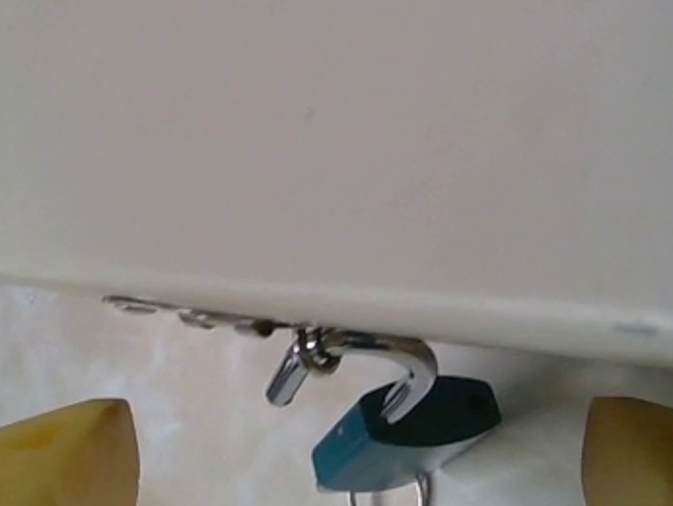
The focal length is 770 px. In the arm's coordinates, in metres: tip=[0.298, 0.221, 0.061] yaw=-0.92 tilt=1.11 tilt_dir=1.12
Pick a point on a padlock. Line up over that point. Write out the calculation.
Padlock: pixel (409, 434)
Spot straight below the gripper: (561, 463)
Gap right in the picture ≈ -0.013 m
Gap up in the picture ≈ 0.003 m
Picture right, in the arm's axes = (cos(yaw), sin(yaw)) = (cos(-0.92), sin(-0.92)) = (0.606, -0.796)
Picture up, in the arm's axes = (-sin(yaw), cos(yaw)) = (0.796, 0.606)
Move = gap right × picture right + gap up × picture up = -0.013 × (0.606, -0.796) + 0.003 × (0.796, 0.606) = (-0.005, 0.012) m
New position = tip + move = (0.298, 0.221) + (-0.005, 0.012) = (0.293, 0.233) m
Length of the move = √((-0.005)² + 0.012²) = 0.013 m
Already lined up (within 0.02 m)? 0.013 < 0.02, so yes
